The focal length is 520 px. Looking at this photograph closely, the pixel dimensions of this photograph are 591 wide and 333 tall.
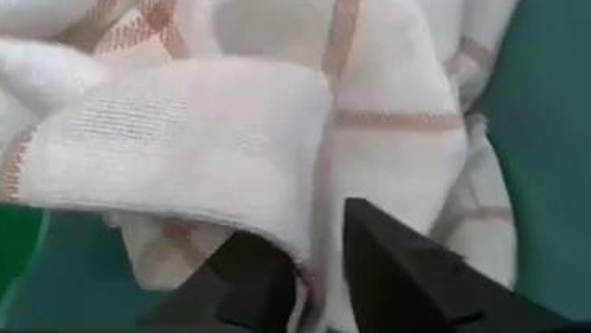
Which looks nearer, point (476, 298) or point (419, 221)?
point (476, 298)

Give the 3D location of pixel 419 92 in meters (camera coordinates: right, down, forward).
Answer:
(0.029, -0.018, 0.124)

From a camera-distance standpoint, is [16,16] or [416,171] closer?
[16,16]

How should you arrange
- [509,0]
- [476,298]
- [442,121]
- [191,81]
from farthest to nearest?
1. [509,0]
2. [442,121]
3. [191,81]
4. [476,298]

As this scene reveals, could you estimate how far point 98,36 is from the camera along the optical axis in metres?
0.111

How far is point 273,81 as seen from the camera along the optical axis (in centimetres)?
9.4

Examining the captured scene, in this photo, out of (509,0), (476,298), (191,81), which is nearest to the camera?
(476,298)

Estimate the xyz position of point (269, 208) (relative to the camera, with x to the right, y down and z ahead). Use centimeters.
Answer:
(-0.4, 0.6, 8.3)

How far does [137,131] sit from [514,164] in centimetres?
16.1

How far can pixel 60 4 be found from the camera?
103 millimetres

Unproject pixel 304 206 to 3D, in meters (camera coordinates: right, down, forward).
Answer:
(0.001, 0.007, 0.089)

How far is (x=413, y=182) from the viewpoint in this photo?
0.134 m

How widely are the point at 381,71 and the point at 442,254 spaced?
5.3 centimetres

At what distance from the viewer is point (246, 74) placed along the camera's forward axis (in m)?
0.092

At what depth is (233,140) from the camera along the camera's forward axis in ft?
0.283

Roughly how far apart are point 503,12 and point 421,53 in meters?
0.099

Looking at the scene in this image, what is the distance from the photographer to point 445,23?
16.2 cm

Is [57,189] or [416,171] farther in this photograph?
[416,171]

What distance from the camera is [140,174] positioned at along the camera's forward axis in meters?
0.084

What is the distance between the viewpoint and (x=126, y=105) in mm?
87

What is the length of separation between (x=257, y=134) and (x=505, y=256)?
14.3cm

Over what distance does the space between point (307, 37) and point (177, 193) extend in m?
0.050

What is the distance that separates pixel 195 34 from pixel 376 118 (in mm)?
48
